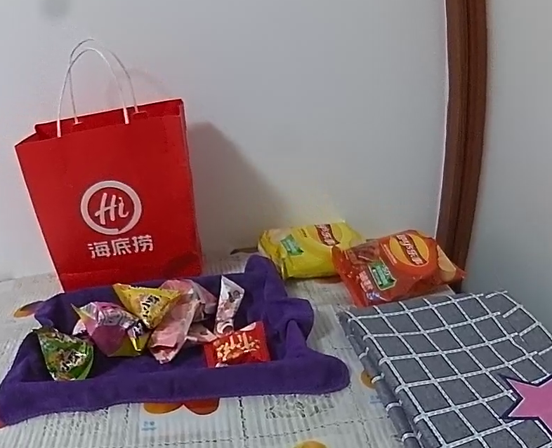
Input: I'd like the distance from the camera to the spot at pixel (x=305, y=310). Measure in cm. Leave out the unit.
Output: 51.7
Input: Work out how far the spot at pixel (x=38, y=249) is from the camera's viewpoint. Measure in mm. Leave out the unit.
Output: 692
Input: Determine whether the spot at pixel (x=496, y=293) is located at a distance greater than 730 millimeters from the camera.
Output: No
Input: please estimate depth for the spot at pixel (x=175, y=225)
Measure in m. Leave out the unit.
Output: 0.601
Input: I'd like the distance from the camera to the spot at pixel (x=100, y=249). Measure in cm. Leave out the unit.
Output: 59.3
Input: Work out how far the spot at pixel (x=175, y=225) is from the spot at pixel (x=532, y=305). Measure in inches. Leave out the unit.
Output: 22.5
